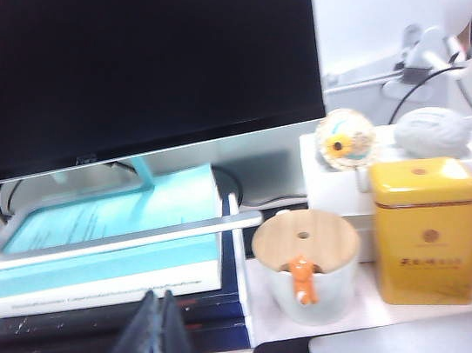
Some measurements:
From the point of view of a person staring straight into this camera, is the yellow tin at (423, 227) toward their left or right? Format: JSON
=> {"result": "left"}
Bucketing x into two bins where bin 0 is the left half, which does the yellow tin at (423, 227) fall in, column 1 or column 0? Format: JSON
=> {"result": "column 1"}
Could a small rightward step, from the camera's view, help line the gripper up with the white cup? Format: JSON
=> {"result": "yes"}
